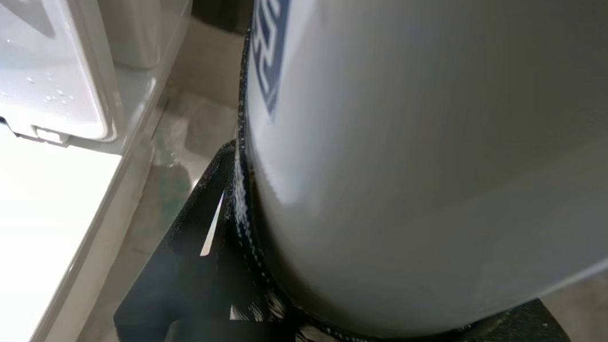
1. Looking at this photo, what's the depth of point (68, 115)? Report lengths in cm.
About 29.1 centimetres.
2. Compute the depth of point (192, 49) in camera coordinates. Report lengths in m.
Looks like 0.714 metres.
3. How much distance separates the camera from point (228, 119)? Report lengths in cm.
Roughly 87.1 centimetres.
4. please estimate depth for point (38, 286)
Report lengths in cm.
I'd say 29.8 centimetres.
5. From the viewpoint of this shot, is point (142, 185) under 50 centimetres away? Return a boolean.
false
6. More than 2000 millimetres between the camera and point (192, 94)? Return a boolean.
false
